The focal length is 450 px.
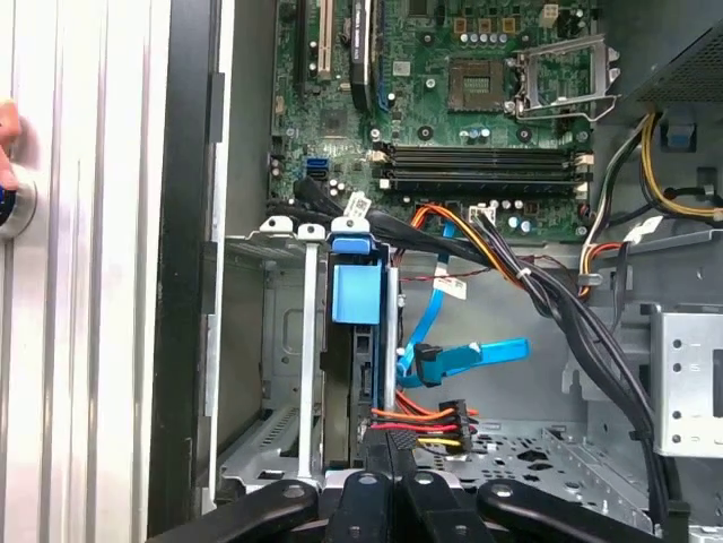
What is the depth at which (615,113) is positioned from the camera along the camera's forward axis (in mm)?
326

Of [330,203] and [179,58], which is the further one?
[330,203]

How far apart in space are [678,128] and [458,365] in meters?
0.272

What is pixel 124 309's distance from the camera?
0.376 metres

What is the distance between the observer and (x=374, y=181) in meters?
0.345

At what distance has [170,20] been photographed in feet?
0.642

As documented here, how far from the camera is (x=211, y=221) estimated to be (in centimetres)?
19.8

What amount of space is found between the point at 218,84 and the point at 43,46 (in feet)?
1.017

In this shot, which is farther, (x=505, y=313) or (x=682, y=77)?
(x=505, y=313)

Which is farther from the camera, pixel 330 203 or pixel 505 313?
pixel 505 313

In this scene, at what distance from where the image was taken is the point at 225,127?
7.84 inches

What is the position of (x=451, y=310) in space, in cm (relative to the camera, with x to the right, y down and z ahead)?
(7.4, 2.7, 35.8)

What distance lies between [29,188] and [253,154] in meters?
0.224

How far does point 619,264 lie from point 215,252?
23.3cm

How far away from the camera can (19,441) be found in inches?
14.85

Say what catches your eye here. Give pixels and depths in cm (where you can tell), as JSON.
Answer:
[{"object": "power plug", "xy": [456, 425], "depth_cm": 21.0}, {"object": "button", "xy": [15, 203]}, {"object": "blue data cable", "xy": [463, 360]}, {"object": "disk", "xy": [338, 385], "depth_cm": 20.7}, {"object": "blue handle", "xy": [354, 292], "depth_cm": 20.2}]

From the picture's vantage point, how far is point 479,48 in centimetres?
34.4

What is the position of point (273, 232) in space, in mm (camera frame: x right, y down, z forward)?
(-40, -21, 210)
